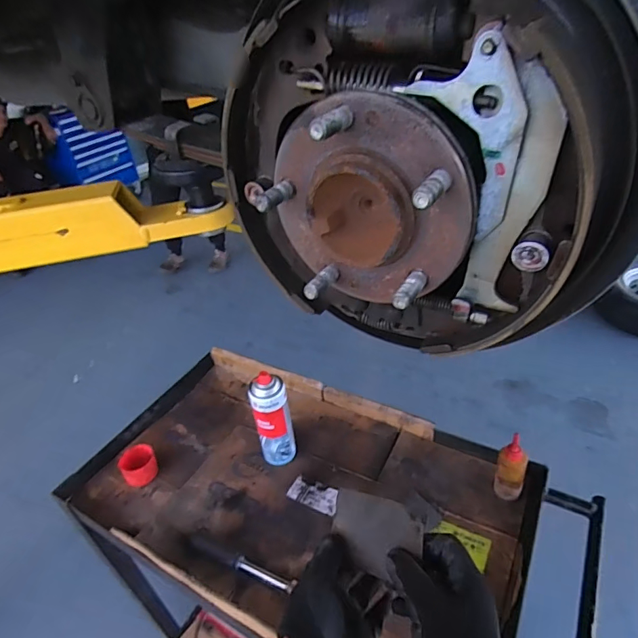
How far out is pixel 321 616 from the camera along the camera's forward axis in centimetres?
37.8

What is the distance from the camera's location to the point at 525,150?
245mm

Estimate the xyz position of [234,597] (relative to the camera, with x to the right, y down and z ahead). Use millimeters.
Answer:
(-129, 427, 681)

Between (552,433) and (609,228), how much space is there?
1714mm

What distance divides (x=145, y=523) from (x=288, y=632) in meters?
0.514

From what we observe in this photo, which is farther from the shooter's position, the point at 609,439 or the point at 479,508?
the point at 609,439

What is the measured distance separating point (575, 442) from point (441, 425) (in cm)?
49.6

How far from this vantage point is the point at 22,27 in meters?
0.755

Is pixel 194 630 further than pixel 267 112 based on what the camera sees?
Yes

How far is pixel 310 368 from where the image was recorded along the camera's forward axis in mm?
2407

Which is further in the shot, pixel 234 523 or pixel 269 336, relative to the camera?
pixel 269 336

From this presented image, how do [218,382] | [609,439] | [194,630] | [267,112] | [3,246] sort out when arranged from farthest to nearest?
[609,439] > [194,630] > [218,382] > [3,246] > [267,112]

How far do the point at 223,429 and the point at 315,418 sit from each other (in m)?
0.202

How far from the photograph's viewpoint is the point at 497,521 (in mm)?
738

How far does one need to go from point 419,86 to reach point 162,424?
0.913 m

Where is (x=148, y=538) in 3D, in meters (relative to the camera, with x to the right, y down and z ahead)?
(-0.293, 0.378, 0.764)

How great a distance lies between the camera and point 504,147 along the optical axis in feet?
0.800

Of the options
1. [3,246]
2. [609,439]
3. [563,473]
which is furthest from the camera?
[609,439]

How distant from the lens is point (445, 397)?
1940 mm

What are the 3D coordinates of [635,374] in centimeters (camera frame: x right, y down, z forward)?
(143.0, 24.9, 200.8)

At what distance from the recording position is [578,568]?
0.670 m

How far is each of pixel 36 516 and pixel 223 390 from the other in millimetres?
1212

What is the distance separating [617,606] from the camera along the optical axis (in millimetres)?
1225
